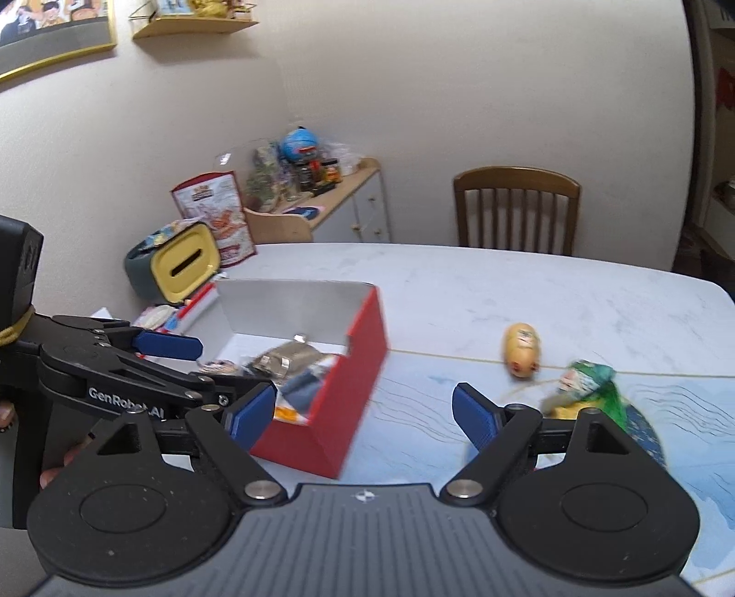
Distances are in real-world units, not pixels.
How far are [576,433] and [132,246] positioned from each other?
885 mm

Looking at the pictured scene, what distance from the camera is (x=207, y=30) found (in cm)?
71.9

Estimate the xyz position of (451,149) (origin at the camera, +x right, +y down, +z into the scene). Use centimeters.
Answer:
(31.6, -56.6, 112.8)

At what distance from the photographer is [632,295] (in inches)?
18.15

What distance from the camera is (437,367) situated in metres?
0.435

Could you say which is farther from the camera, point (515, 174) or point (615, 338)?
point (515, 174)

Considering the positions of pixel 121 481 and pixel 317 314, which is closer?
pixel 121 481

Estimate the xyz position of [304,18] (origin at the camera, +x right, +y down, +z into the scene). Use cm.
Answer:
(-22.4, -108.5, 94.4)

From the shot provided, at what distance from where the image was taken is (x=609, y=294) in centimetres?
47.6

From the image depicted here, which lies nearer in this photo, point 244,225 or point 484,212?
point 244,225

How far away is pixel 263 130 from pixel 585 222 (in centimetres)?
124.4

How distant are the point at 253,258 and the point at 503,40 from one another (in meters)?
1.053

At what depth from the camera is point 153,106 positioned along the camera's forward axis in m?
0.659

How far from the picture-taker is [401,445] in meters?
0.351

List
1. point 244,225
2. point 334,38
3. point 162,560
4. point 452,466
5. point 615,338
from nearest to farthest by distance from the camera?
point 162,560 → point 452,466 → point 615,338 → point 244,225 → point 334,38

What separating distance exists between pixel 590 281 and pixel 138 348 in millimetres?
641

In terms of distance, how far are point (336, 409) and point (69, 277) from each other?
2.168 feet

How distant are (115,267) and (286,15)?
3.649ft

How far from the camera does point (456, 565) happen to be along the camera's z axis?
1.49 inches

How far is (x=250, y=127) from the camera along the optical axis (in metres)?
1.026

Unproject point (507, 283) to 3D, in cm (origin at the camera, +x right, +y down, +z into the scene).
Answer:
(24.4, -4.0, 55.2)

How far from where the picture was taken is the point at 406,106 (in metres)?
1.079

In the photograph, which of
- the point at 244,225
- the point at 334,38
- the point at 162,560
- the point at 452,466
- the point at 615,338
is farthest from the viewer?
the point at 334,38
